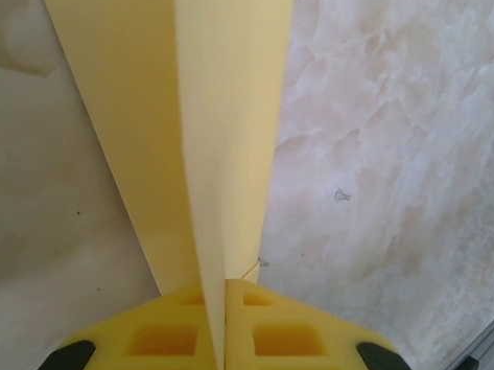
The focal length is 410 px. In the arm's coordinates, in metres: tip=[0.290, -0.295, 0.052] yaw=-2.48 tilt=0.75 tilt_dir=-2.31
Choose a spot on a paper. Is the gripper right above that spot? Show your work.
Paper: at (182, 103)
Going straight down, the gripper lands at: (143, 236)
Gap right in the image ≈ 0.009 m
Gap up in the image ≈ 0.039 m
Image right, in the arm's axes = (cos(yaw), sin(yaw)) = (cos(-2.48), sin(-2.48)) = (-0.789, -0.614)
Image up, in the arm's axes = (-sin(yaw), cos(yaw)) = (0.614, -0.789)
Move = gap right × image right + gap up × image up = 0.009 × (-0.789, -0.614) + 0.039 × (0.614, -0.789) = (0.017, -0.036) m
Goal = tip + move = (0.290, -0.295) + (0.017, -0.036) = (0.307, -0.331) m
Distance to move = √(0.017² + (-0.036)²) = 0.040 m
Lined up (within 0.02 m)? 0.040 ≥ 0.02, so no
